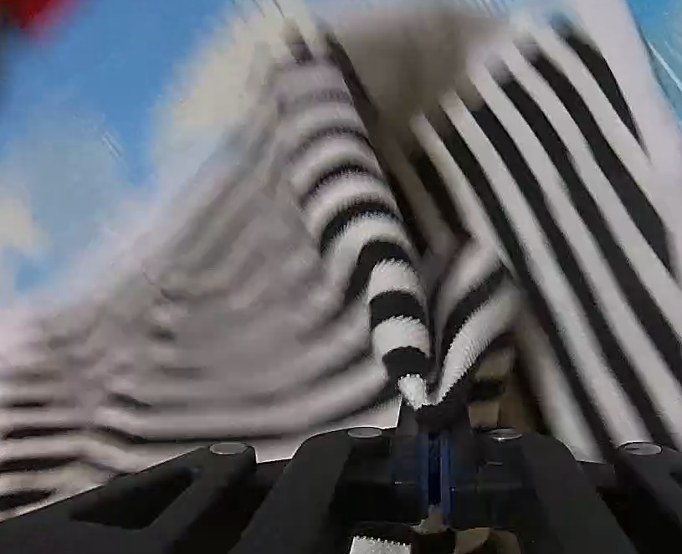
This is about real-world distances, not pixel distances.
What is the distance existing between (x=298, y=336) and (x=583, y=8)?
0.626 feet

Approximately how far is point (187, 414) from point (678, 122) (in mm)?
238

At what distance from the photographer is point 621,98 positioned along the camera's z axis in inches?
8.42

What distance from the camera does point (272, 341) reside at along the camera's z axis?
263mm

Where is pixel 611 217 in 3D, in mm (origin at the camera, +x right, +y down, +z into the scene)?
(92, -21, 201)

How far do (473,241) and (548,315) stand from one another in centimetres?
4.1

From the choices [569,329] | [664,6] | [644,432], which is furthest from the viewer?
[664,6]

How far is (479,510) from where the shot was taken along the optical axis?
0.297 ft

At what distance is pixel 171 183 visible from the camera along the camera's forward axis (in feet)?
1.216

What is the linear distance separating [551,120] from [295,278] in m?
0.124

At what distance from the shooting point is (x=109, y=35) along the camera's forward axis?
21.32 inches

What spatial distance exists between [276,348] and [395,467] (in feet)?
0.548

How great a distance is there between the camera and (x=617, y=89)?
216 millimetres

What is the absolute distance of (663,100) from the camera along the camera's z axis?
0.209 meters

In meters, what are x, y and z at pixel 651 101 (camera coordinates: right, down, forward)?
(0.115, -0.067, 0.209)

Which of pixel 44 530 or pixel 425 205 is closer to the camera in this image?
pixel 44 530

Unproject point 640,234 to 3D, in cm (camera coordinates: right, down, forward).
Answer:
(10.0, -1.4, 19.3)

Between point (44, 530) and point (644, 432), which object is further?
point (644, 432)

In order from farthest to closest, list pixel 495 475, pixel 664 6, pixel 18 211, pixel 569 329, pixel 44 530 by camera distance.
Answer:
pixel 18 211
pixel 664 6
pixel 569 329
pixel 495 475
pixel 44 530

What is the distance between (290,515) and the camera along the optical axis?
73 millimetres

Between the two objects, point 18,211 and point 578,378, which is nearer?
point 578,378

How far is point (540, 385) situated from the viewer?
0.632 feet

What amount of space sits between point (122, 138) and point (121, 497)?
39.9cm
